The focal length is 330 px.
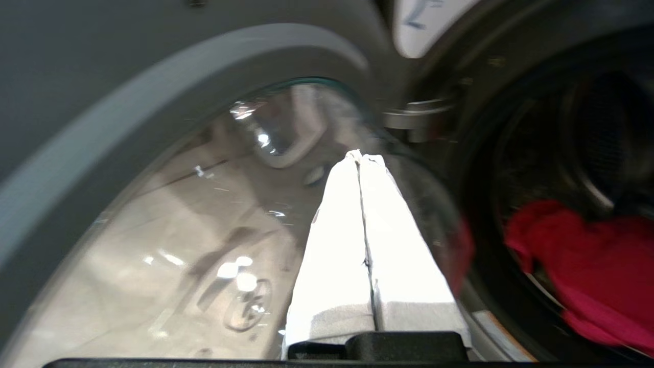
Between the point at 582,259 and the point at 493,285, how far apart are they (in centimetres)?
12.4

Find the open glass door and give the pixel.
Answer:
(204, 230)

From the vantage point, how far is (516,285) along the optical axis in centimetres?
49.2

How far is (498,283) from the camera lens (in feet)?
1.60

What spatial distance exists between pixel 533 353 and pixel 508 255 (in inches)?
5.41

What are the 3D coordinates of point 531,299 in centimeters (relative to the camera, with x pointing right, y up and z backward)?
(30.1, -16.3, -48.2)

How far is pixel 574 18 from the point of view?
26.0 cm

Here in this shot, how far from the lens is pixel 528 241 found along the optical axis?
50.4cm

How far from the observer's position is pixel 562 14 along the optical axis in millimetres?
264

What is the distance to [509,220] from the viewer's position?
1.724 feet

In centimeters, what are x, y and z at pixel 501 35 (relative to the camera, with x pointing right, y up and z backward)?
(15.9, 13.9, -29.6)

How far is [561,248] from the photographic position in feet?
1.56

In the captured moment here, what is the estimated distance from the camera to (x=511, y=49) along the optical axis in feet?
0.97

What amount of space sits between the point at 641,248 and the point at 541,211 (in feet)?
0.40
